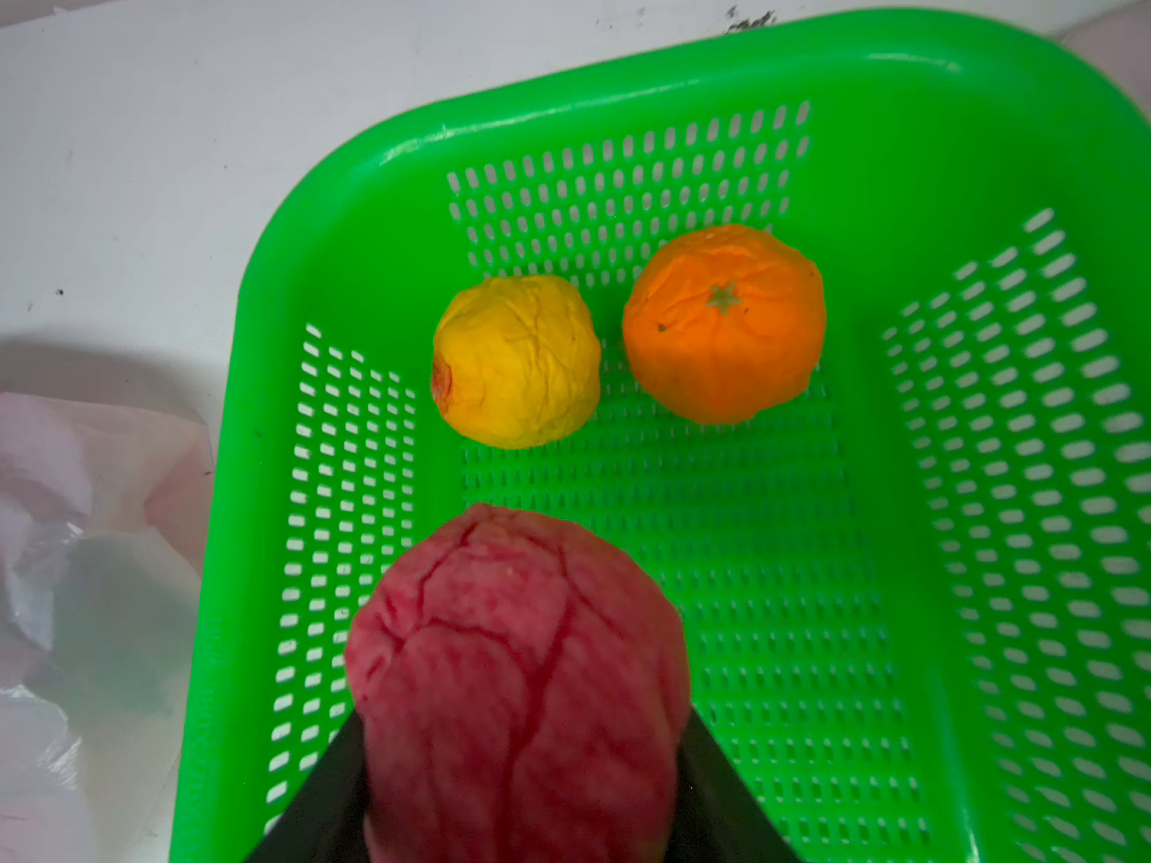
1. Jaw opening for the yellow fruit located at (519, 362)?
6.3 cm
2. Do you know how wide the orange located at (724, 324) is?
6.8 cm
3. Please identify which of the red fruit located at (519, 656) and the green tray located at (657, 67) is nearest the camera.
the red fruit
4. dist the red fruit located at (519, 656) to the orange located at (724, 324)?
12.9 cm
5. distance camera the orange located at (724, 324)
16.0 cm
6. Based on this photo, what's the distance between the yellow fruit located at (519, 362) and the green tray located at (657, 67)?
10.2 cm
